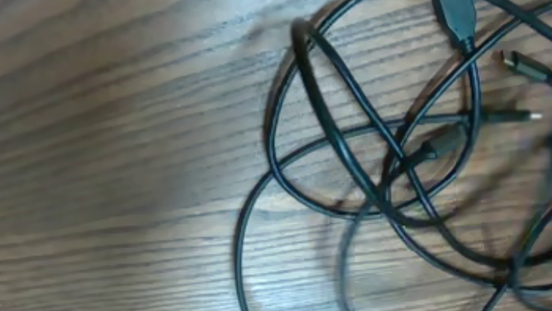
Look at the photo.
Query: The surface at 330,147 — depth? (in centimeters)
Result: 27.9 cm
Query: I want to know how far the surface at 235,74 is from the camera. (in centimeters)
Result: 26.1 cm
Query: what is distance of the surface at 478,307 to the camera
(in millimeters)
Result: 322 mm
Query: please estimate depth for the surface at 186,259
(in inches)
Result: 11.1 in
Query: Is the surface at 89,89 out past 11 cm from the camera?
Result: yes
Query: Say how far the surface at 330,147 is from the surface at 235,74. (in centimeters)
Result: 6.4 cm
